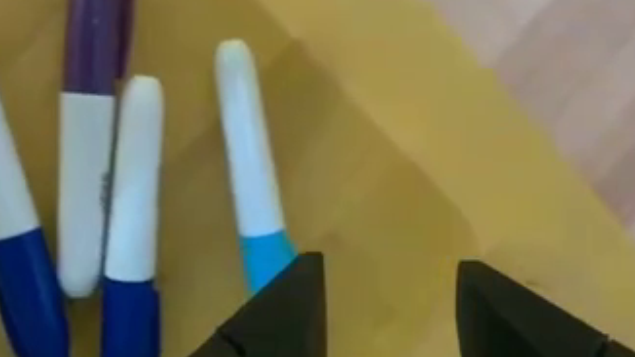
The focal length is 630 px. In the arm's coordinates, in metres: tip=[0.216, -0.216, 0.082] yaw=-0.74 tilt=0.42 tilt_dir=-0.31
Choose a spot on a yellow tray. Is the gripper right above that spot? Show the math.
Yellow tray: pixel (357, 170)
Spot straight below the gripper: (288, 205)
Offset right in the picture ≈ 0.022 m
Offset up in the picture ≈ 0.007 m
Picture right, in the arm's axes = (cos(yaw), sin(yaw)) = (cos(-0.74), sin(-0.74)) = (0.738, -0.674)
Picture up, in the arm's axes = (-sin(yaw), cos(yaw)) = (0.674, 0.738)
Move = offset right × picture right + offset up × picture up = 0.022 × (0.738, -0.674) + 0.007 × (0.674, 0.738) = (0.021, -0.010) m
New position = tip + move = (0.216, -0.216) + (0.021, -0.010) = (0.237, -0.226) m
Distance to move = √(0.021² + (-0.010)²) = 0.023 m
Lined up (within 0.02 m)? 0.023 ≥ 0.02, so no
